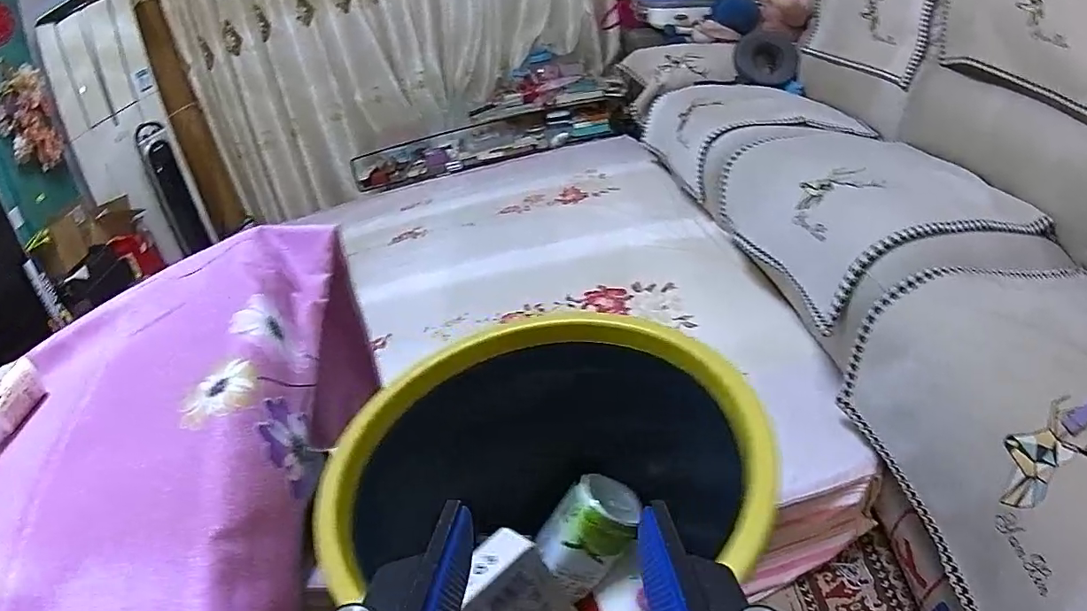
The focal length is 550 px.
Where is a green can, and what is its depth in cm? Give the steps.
Location: (590, 529)
Opposite edges: (556, 507), (618, 559)
Size in the image = sqrt((618 - 556)**2 + (559 - 507)**2) = 81 px
Real size ~ 5.8 cm
Distance = focal length * real size / size in the image = 550 * 5.8 / 81 = 39.4 cm
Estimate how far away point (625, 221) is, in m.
1.523
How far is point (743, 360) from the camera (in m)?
0.972
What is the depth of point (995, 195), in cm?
75.3
